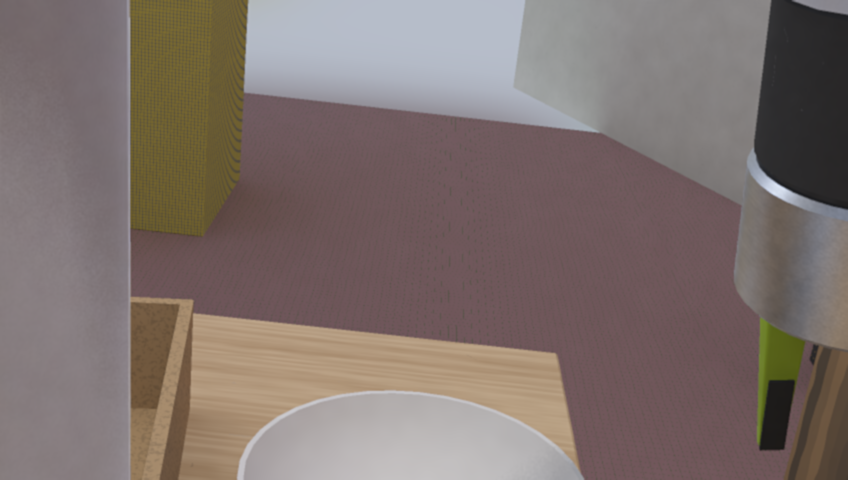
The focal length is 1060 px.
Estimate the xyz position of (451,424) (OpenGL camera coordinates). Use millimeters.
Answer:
(16, -106, -615)

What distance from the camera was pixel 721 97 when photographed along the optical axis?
430.4 cm

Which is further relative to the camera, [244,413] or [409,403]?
[244,413]

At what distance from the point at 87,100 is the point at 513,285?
10.064 ft

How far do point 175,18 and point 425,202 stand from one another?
3.852 feet

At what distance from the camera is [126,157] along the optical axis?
0.17 m

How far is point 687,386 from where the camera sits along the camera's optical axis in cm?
270.3

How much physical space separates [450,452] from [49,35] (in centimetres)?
49.5

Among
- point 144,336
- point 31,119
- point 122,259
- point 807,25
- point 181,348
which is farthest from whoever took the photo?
point 144,336

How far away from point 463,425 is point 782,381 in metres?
0.22

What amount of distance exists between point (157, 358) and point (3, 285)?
0.51 m

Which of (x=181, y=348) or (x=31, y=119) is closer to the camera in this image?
(x=31, y=119)

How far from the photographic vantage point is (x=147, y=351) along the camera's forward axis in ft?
2.11

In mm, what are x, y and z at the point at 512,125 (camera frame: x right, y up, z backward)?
(419, 542, -5038)

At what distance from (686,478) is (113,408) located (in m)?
2.26

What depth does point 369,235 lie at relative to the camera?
3464 millimetres

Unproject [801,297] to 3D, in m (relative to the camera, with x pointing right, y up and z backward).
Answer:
(0.115, -0.018, -0.324)

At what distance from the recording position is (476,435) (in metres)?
0.61

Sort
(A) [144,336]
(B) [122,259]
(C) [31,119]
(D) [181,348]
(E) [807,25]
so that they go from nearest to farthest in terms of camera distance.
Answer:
1. (C) [31,119]
2. (B) [122,259]
3. (E) [807,25]
4. (D) [181,348]
5. (A) [144,336]

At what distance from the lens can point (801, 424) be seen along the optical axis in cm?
82.3

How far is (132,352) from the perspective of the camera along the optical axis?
0.64 m

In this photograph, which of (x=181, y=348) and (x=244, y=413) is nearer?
(x=181, y=348)

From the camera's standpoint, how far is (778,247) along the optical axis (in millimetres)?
325
